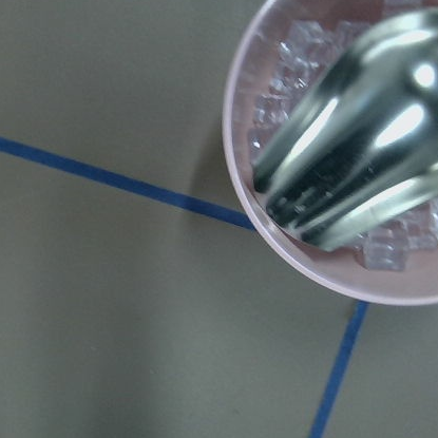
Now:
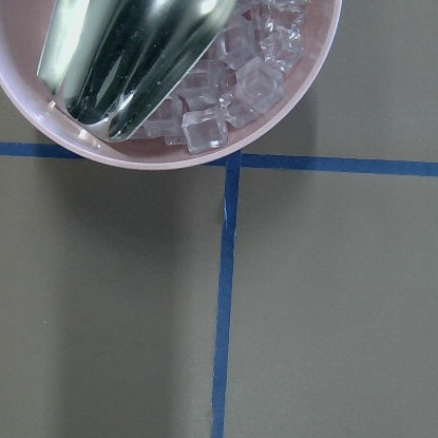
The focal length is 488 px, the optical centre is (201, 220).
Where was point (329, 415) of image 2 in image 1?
out of view
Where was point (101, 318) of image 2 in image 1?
[211, 382]
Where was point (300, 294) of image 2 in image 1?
[405, 404]
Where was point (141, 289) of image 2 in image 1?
[257, 364]
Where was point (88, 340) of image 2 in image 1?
[192, 400]
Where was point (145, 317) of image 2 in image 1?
[253, 391]
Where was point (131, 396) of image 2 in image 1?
out of view
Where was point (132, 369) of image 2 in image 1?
[228, 437]
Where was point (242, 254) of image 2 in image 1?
[361, 354]
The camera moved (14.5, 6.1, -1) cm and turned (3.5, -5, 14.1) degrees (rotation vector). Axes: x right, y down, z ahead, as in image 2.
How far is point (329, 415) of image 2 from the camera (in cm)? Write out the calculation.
In image 1: out of view, so can't triangulate
Depth by eye: about 35.4 cm
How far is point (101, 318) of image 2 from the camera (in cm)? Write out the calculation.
In image 1: (211, 382)
Lens distortion: small
Corrected for the turn = (211, 382) rotated by (-3.5, 5, -14.1) degrees = (298, 404)
Disparity in x = 298 - 101 = 197 px
Pixels from centre = 298 - 201 = 97 px
Depth = (focal length * move right - pixels from centre * move ahead) / disparity = (488 * 14.5 - 97 * (-1)) / 197 = (7076 - (-97)) / 197 = 7173 / 197 = 36.4 cm
